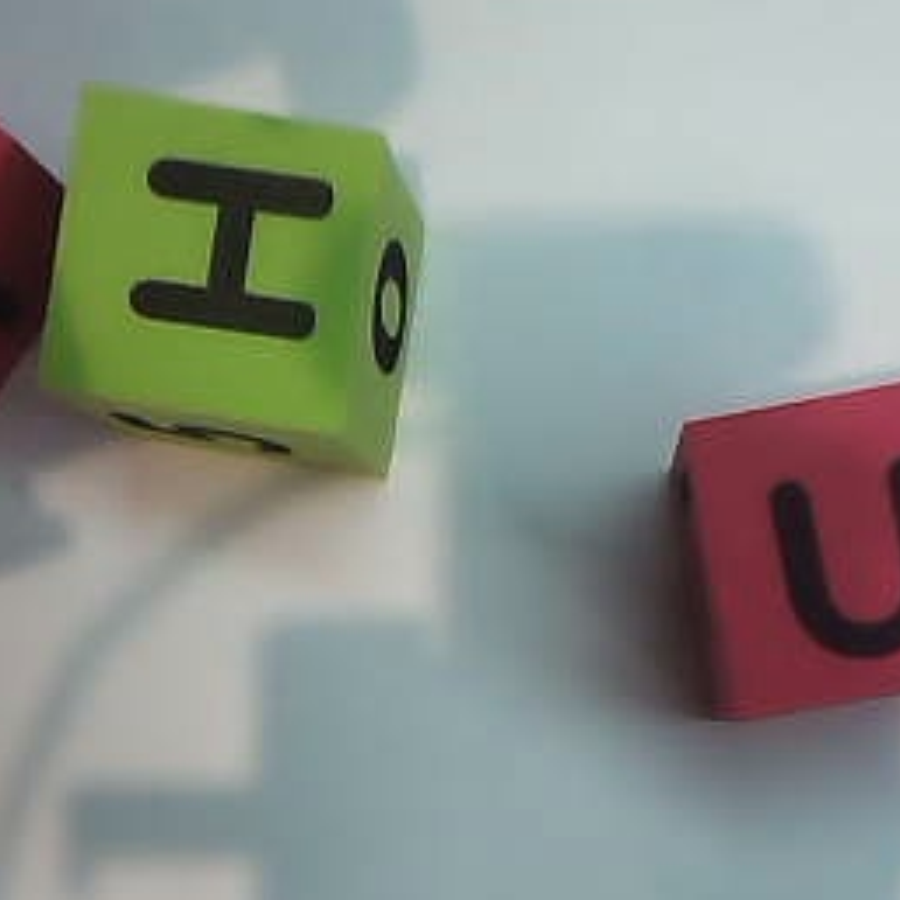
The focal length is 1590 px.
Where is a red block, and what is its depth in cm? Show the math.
Position in the image: (849, 530)
Edges: (826, 396), (879, 696)
Size in the image = √((879 − 826)² + (696 − 396)²) = 305 px
Real size ≈ 4.9 cm
Distance = focal length × real size ÷ size in the image = 1590 × 4.9 ÷ 305 = 25.5 cm
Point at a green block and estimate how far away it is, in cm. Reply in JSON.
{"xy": [236, 274], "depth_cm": 26.2}
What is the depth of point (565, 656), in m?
0.311
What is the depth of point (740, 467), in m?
0.258
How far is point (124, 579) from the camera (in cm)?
31.3
